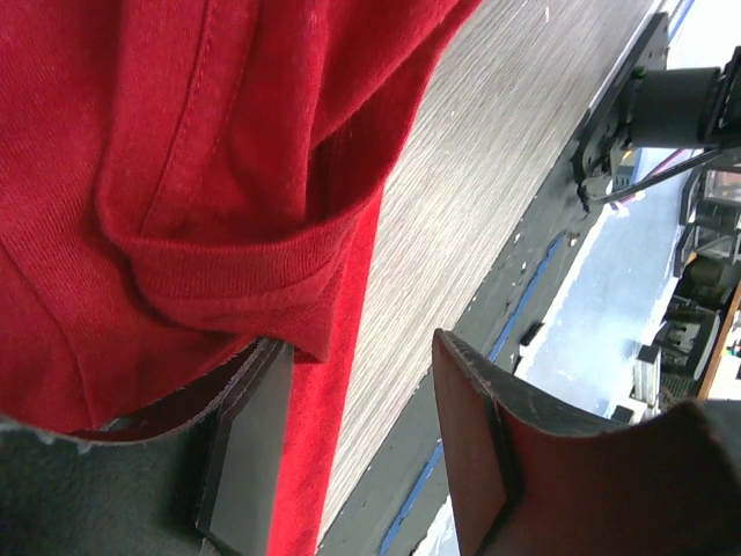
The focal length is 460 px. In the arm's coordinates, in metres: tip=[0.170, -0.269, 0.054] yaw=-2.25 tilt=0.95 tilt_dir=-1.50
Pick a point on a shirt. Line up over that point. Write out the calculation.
Shirt: pixel (221, 272)
Where the gripper would land: (339, 327)
Gap right in the picture ≈ -0.048 m
Gap up in the picture ≈ 0.033 m
Picture right, in the arm's axes = (cos(yaw), sin(yaw)) = (cos(-2.25), sin(-2.25)) = (-0.628, -0.778)
Picture up, in the arm's axes = (-sin(yaw), cos(yaw)) = (0.778, -0.628)
Move = gap right × picture right + gap up × picture up = -0.048 × (-0.628, -0.778) + 0.033 × (0.778, -0.628) = (0.056, 0.017) m
Goal = tip + move = (0.170, -0.269) + (0.056, 0.017) = (0.226, -0.252) m
Length of the move = √(0.056² + 0.017²) = 0.059 m
Lined up already (within 0.02 m)? 0.059 ≥ 0.02, so no
